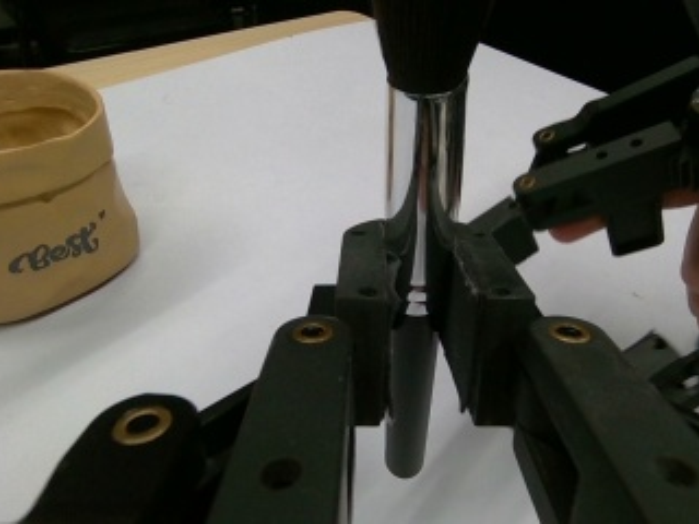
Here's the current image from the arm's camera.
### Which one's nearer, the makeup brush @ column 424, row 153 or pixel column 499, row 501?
The makeup brush @ column 424, row 153

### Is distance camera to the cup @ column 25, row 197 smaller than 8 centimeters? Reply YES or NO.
NO

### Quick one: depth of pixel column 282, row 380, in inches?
2.6 inches

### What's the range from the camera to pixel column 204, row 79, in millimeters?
390 millimeters

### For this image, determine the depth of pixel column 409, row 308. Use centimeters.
9.7 centimeters

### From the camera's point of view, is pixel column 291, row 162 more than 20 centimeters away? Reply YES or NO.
YES

